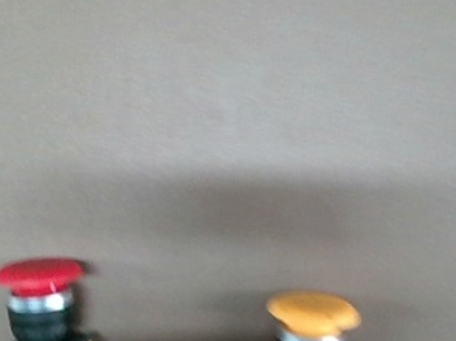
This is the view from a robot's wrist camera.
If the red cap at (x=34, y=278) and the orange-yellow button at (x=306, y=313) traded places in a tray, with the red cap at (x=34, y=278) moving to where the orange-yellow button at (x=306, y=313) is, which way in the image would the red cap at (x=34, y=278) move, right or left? Right
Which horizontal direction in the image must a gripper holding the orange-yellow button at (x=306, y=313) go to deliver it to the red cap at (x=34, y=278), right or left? Left
